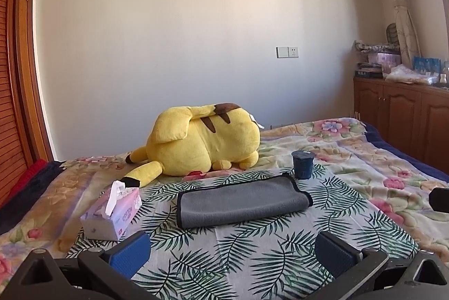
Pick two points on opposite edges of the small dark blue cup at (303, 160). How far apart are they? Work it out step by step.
Actual span ≈ 7.8 cm
Edges: (303, 150), (303, 179)
Span in the image = 179 − 150 = 29 px
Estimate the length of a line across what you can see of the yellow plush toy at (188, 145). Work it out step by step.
Actual span ≈ 21.3 cm
Edges: (182, 106), (193, 171)
Span in the image = √((193 − 182)² + (171 − 106)²) = 66 px
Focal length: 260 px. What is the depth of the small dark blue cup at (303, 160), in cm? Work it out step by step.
Depth = focal length × actual span ÷ span in the image = 260 × 7.8 ÷ 29 = 69.9 cm
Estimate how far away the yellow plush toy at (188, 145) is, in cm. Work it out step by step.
Depth = focal length × actual span ÷ span in the image = 260 × 21.3 ÷ 66 = 83.9 cm
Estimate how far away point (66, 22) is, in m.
1.317
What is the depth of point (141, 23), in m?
1.455
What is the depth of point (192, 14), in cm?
149.0
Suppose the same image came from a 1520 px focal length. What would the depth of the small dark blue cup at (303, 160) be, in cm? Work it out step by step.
Depth = focal length × actual span ÷ span in the image = 1520 × 7.8 ÷ 29 = 408.8 cm
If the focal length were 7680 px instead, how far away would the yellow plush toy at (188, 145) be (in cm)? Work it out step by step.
Depth = focal length × actual span ÷ span in the image = 7680 × 21.3 ÷ 66 = 2478.5 cm
